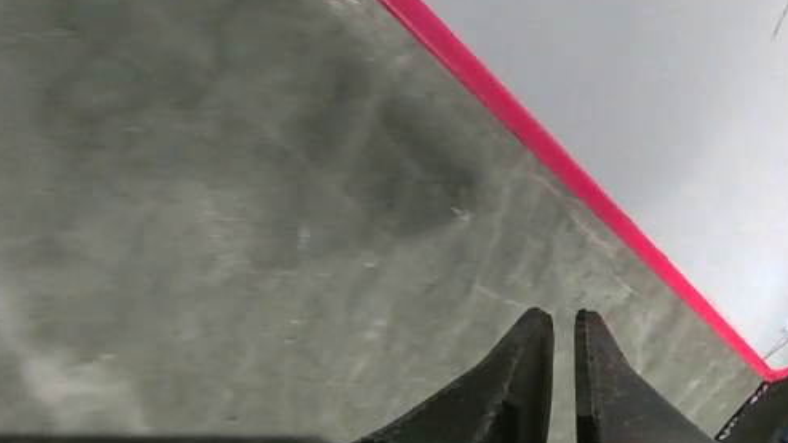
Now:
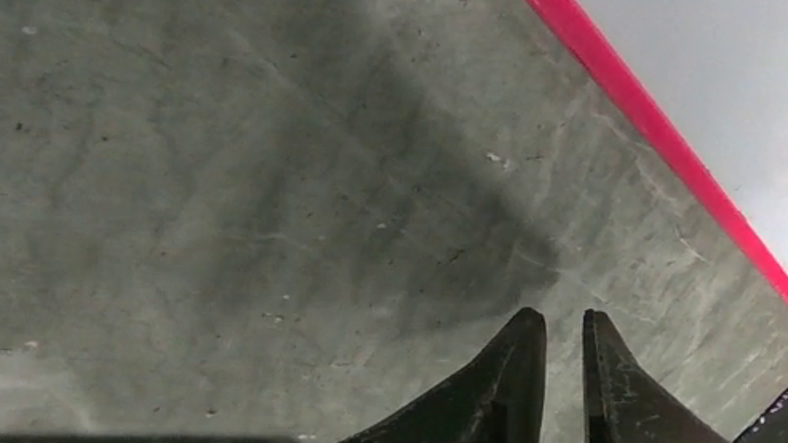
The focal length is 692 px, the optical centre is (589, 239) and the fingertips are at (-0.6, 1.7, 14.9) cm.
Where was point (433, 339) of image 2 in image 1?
[411, 361]
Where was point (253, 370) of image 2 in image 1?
[267, 383]
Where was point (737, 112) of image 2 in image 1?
[651, 173]
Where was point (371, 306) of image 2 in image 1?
[362, 331]
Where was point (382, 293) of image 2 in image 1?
[371, 320]
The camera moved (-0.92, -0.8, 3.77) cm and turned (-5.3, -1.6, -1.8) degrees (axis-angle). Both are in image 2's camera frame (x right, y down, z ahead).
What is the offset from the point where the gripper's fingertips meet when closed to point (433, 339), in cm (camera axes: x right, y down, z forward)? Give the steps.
Same point in image 1: (411, 361)
Lens distortion: small
Without the rotation = (411, 361) rotated by (5.3, 1.6, 1.8) degrees = (431, 290)
Parallax in y = 290 - 339 = -49 px
Pixels from centre = 290 - 239 = 51 px
Depth = (focal length * move down - pixels from centre * move ahead) / parallax = (692 * (-0.8) - 51 * 3.77) / (-49) = (-553.6 - 192.27) / (-49) = -745.87 / (-49) = 15.2 cm
Right of the camera = (x - centre x) * depth / focal length = (433 - 589) * 15.2 / 692 = -3.4 cm
Down from the camera = (y - centre y) * depth / focal length = (339 - 239) * 15.2 / 692 = 2.2 cm
Offset = (right, down, depth) - fingertips = (-3.4, 2.2, 15.2) - (-0.6, 1.7, 14.9) = (-2.8, 0.5, 0.3) cm
Between the fingers? maybe
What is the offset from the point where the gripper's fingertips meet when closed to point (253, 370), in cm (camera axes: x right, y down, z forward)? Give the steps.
Same point in image 1: (267, 383)
Lens distortion: small
Without the rotation = (267, 383) rotated by (5.3, 1.6, 1.8) degrees = (291, 306)
Parallax in y = 306 - 370 = -64 px
Pixels from centre = 306 - 239 = 67 px
Depth = (focal length * move down - pixels from centre * move ahead) / parallax = (692 * (-0.8) - 67 * 3.77) / (-64) = (-553.6 - 252.59) / (-64) = -806.19 / (-64) = 12.6 cm
Right of the camera = (x - centre x) * depth / focal length = (253 - 589) * 12.6 / 692 = -6.1 cm
Down from the camera = (y - centre y) * depth / focal length = (370 - 239) * 12.6 / 692 = 2.4 cm
Offset = (right, down, depth) - fingertips = (-6.1, 2.4, 12.6) - (-0.6, 1.7, 14.9) = (-5.5, 0.7, -2.3) cm
Between the fingers? no
